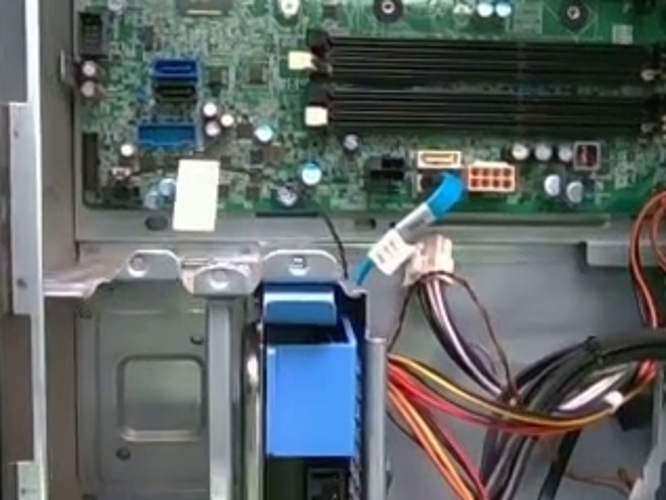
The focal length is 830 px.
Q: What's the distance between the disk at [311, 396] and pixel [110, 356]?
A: About 0.170m
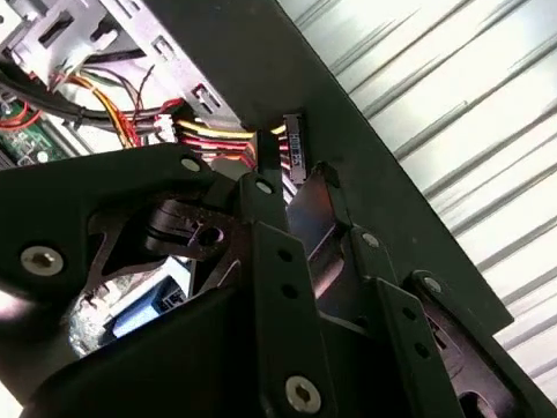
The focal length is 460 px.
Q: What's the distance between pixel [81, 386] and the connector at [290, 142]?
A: About 0.121m
